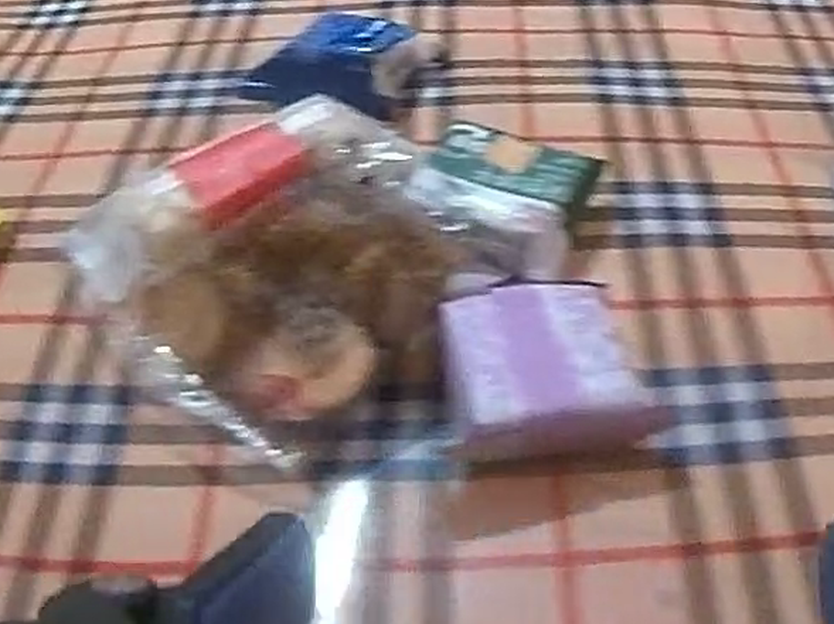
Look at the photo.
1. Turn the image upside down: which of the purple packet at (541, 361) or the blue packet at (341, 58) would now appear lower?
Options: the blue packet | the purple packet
the blue packet
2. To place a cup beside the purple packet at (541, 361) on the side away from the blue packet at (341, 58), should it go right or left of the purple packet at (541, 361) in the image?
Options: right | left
right
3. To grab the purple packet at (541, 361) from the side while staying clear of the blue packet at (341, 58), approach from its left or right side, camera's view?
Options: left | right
right
